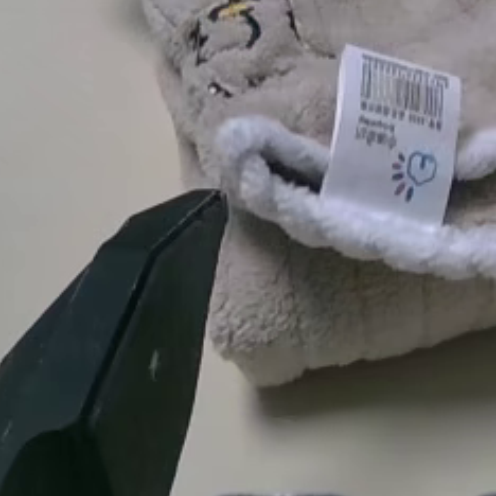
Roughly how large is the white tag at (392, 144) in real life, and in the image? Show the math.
Actual size ~ 2.9 cm
Endpoints: (383, 210), (404, 63)
Apparent size = sqrt((404 - 383)**2 + (210 - 63)**2) = 148 px
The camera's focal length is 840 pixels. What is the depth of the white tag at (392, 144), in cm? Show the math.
Distance = focal length * actual size / apparent size = 840 * 2.9 / 148 = 16.5 cm
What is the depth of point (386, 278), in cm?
16.3
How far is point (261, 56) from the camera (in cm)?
18.5
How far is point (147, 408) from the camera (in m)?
0.090
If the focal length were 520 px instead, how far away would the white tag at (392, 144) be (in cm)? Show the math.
Distance = focal length * actual size / apparent size = 520 * 2.9 / 148 = 10.2 cm
